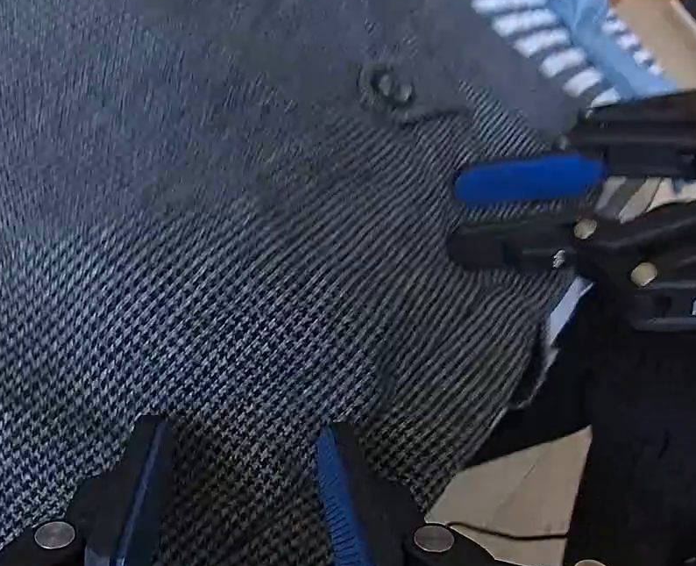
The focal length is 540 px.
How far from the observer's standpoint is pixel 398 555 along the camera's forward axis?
3.04 inches

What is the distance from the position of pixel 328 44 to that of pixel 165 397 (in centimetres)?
15.5

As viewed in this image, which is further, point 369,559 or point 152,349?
point 152,349

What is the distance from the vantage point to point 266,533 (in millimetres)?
114

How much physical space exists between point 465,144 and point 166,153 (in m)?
0.121

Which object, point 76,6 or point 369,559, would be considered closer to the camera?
point 369,559

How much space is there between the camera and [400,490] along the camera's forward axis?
0.095 metres

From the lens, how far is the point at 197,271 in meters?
0.135

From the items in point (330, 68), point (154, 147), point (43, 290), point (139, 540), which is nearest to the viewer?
point (139, 540)

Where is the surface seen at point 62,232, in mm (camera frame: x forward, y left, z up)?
(122, 71, 13)

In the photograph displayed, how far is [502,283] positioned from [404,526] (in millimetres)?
113

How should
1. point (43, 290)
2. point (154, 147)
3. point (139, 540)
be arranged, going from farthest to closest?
point (154, 147), point (43, 290), point (139, 540)

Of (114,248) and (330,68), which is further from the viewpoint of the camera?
(330,68)

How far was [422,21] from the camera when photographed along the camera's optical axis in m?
0.247

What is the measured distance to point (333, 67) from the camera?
198 millimetres

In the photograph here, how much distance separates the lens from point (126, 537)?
0.072 metres

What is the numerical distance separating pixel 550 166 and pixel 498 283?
0.143ft

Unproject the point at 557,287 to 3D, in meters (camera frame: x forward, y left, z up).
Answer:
(0.188, -0.078, -0.001)

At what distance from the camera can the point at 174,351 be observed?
123 mm

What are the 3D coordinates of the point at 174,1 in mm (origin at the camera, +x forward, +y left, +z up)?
(179, 62, 109)

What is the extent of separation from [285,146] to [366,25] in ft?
0.316

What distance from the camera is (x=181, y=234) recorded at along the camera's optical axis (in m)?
0.137
